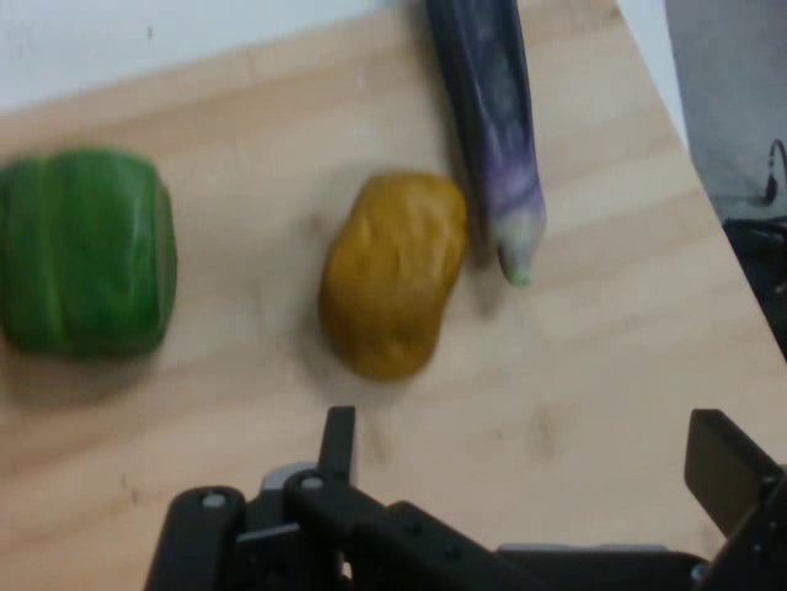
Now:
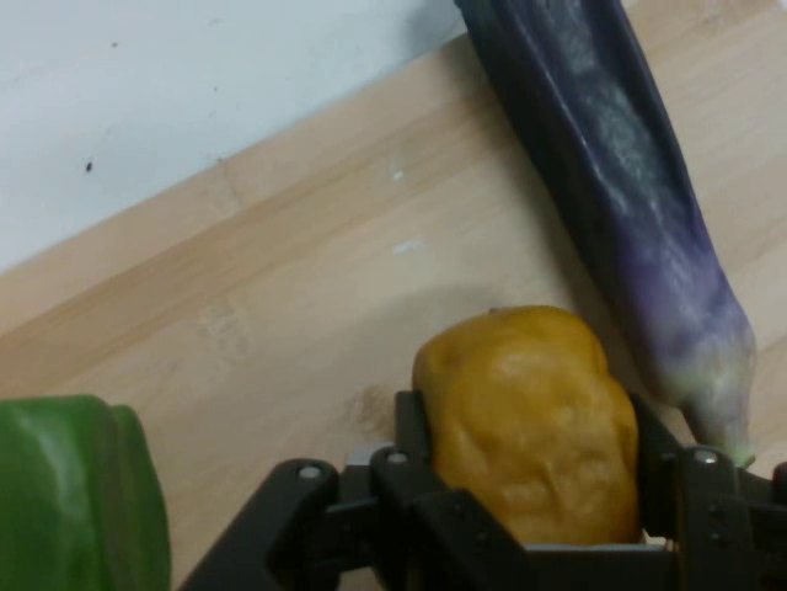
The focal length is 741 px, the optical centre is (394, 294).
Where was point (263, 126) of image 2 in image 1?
[277, 31]
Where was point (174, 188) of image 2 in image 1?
[211, 59]
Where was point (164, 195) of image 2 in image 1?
[204, 62]
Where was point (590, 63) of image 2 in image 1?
[490, 35]
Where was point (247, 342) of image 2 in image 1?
[243, 168]
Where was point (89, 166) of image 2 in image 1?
[149, 33]
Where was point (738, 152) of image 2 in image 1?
[578, 114]
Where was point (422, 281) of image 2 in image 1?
[363, 154]
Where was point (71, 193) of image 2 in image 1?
[138, 48]
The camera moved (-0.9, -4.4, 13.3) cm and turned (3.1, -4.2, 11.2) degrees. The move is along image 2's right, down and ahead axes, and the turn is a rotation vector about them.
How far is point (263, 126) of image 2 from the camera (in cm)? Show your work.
Same point in image 1: (277, 31)
Lens distortion: small
Corrected for the turn = (277, 31) rotated by (-3.1, 4.2, -11.2) degrees = (290, 99)
Parallax in x = 290 - 263 = 27 px
Pixels from centre = 290 - 394 = -104 px
Depth = (focal length * move right - pixels from centre * move ahead) / parallax = (741 * (-0.9) - (-104) * 13.3) / 27 = (-666.9 - (-1383.2)) / 27 = 716.3 / 27 = 26.5 cm
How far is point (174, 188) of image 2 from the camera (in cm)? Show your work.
Same point in image 1: (211, 59)
Lens distortion: small
Corrected for the turn = (211, 59) rotated by (-3.1, 4.2, -11.2) degrees = (233, 139)
Parallax in x = 233 - 174 = 59 px
Pixels from centre = 233 - 394 = -161 px
Depth = (focal length * move right - pixels from centre * move ahead) / parallax = (741 * (-0.9) - (-161) * 13.3) / 59 = (-666.9 - (-2141.3)) / 59 = 1474.4 / 59 = 25.0 cm
